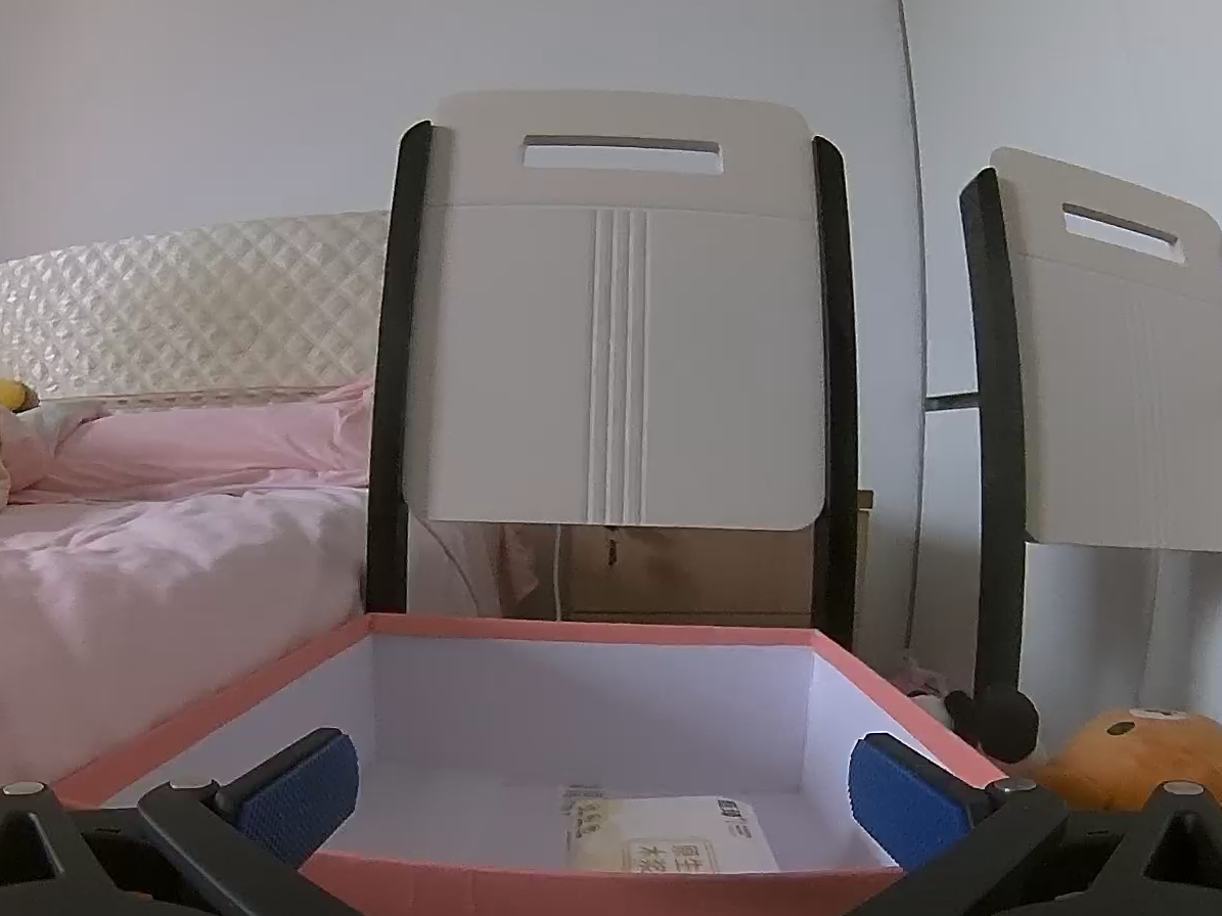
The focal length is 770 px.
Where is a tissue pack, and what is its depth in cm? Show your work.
Pixel: (669, 835)
Edge pixels: (566, 834), (765, 837)
Apparent size = sqrt((765 - 566)^2 + (837 - 834)^2) = 199 px
Actual size: about 8.5 cm
Distance = focal length * actual size / apparent size = 770 * 8.5 / 199 = 32.9 cm
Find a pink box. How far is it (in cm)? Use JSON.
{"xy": [608, 897], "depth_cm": 16.1}
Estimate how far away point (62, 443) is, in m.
0.872
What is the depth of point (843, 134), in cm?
131.6
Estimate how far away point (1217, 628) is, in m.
0.612
